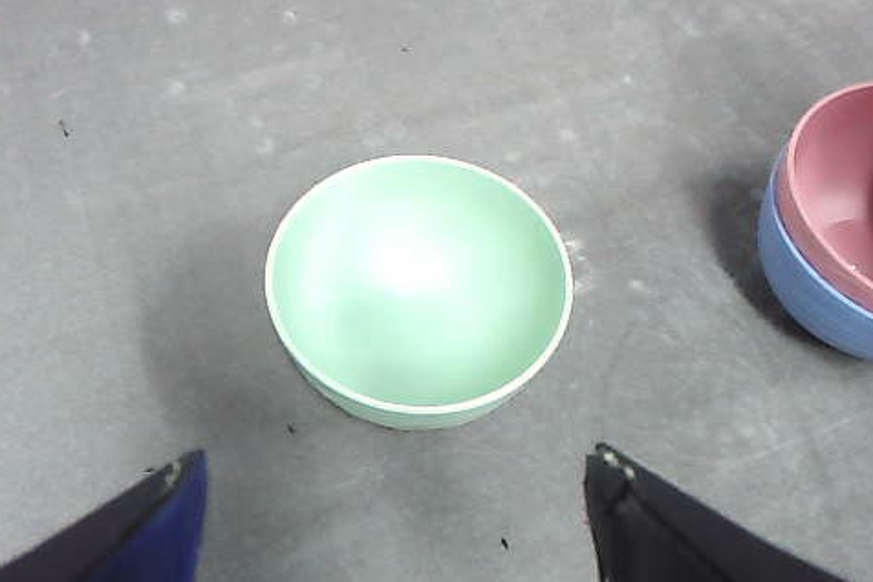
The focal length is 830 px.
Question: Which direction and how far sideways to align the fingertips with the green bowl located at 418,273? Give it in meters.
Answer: 0.012 m to the right to line up with the green bowl located at 418,273.

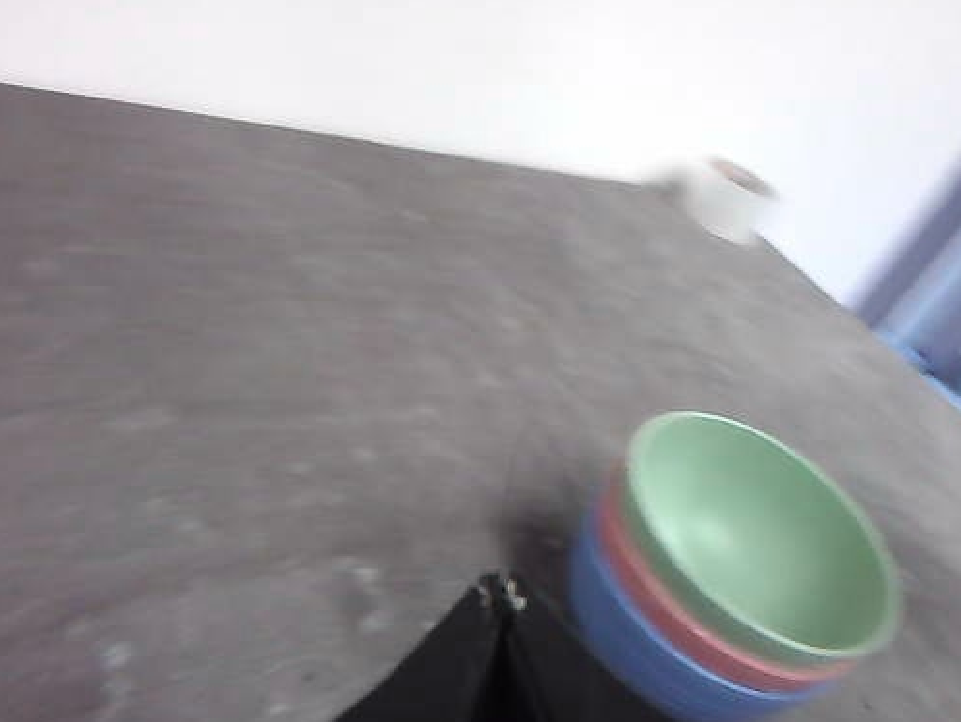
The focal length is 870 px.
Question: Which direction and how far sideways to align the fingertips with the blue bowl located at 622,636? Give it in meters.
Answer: 0.056 m to the right to line up with the blue bowl located at 622,636.

